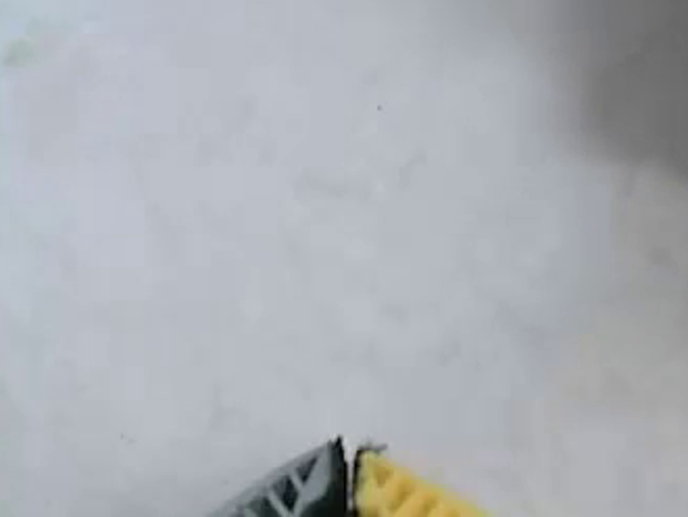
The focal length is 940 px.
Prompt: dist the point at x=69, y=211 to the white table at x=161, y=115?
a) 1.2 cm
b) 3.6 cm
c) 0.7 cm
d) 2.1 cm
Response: b)

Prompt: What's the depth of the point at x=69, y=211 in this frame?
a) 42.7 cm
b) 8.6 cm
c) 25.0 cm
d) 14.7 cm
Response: c)

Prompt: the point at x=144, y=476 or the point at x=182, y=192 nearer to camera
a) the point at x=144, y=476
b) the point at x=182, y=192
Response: a)

